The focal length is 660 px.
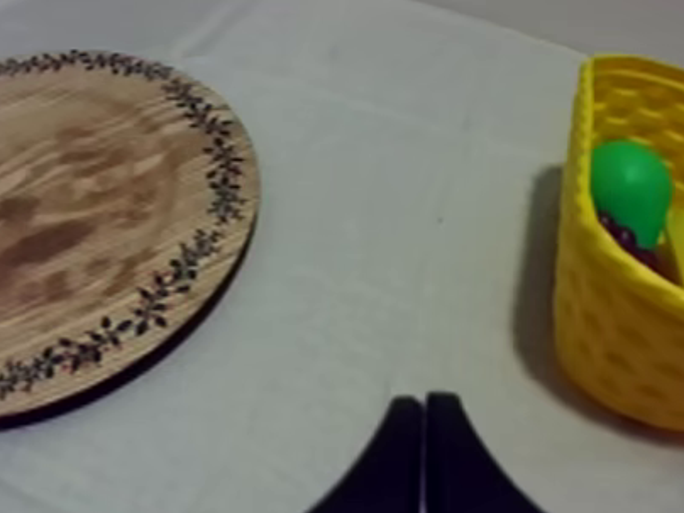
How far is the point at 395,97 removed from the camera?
1.581 feet

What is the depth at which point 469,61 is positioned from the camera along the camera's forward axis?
0.538m

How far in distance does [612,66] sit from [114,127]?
0.320m

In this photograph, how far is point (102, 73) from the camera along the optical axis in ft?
1.458

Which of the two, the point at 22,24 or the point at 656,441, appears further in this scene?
the point at 22,24

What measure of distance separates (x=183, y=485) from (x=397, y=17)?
0.458m

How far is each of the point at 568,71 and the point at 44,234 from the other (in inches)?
17.96

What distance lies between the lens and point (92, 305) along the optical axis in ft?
1.025

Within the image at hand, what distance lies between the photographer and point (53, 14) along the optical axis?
0.516 m

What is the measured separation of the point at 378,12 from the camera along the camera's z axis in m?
0.580

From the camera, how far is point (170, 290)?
32.1 cm

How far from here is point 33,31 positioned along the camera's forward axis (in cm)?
49.6

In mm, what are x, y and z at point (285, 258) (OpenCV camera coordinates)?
(-31, 1, 360)

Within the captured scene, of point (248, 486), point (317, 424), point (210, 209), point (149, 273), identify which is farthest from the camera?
point (210, 209)

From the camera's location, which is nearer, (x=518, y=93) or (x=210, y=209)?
(x=210, y=209)

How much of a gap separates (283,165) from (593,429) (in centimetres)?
24.3

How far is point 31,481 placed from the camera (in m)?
0.252

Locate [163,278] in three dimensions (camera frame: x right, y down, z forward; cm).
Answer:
(-9.1, 1.1, 32.6)

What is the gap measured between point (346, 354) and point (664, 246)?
0.665 ft

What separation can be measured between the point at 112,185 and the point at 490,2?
0.405m

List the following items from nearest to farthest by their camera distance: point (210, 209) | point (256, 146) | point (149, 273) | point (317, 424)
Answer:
point (317, 424) < point (149, 273) < point (210, 209) < point (256, 146)

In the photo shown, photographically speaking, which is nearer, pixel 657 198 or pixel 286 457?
pixel 286 457

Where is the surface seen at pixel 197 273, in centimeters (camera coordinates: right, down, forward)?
(-7.4, 0.8, 32.9)
